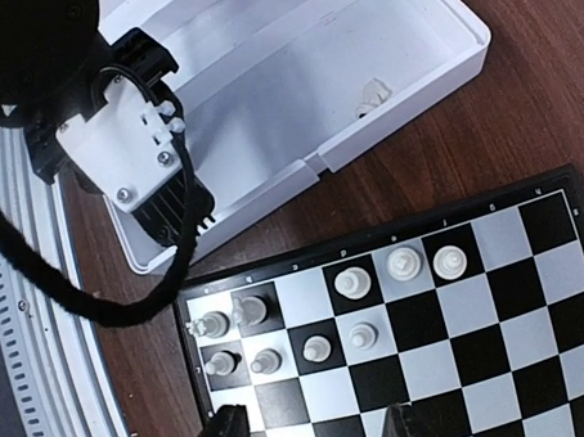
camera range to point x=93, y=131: 20cm
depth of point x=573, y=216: 23cm
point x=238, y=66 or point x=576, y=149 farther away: point x=238, y=66
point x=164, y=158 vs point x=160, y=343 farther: point x=160, y=343
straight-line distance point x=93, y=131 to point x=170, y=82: 15cm
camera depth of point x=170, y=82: 33cm
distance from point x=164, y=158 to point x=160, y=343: 17cm
